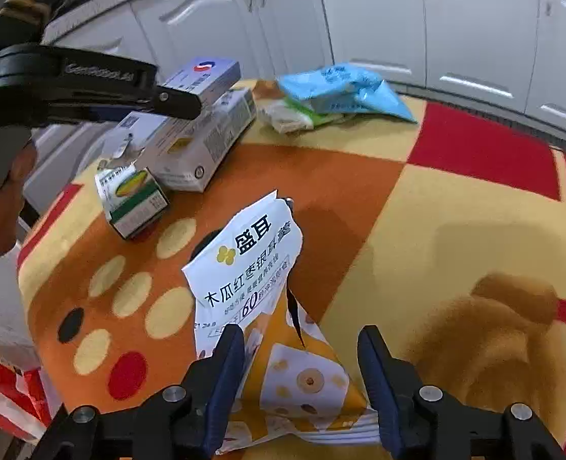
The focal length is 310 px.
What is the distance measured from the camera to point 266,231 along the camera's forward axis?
15.7 cm

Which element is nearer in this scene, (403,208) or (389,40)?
(403,208)

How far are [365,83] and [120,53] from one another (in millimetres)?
661

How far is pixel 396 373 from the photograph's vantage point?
8.2cm

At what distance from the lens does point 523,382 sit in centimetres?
10.5

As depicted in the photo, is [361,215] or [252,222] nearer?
[252,222]

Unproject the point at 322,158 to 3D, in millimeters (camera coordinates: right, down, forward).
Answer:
(30, -56, 242)

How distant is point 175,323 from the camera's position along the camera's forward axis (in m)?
0.175

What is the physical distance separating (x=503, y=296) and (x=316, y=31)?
1394mm

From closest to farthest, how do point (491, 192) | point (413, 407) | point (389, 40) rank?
point (413, 407)
point (491, 192)
point (389, 40)

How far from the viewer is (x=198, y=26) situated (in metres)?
0.741

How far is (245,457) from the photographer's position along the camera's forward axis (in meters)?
0.117

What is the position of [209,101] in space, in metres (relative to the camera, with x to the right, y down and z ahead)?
(-0.053, -0.093, 0.208)

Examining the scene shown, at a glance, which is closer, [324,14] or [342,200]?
[342,200]

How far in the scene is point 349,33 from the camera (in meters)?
1.200

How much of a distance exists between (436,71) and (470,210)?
49.68 inches

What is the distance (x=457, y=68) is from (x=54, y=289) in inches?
56.02

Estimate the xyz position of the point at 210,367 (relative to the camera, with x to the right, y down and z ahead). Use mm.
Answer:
(-22, 42, 88)

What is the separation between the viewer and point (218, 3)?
0.756 metres

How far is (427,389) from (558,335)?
11.4 cm

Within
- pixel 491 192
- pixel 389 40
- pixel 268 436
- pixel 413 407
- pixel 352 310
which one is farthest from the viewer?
pixel 389 40

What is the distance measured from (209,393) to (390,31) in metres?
1.430

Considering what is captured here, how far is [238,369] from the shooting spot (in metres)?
0.098
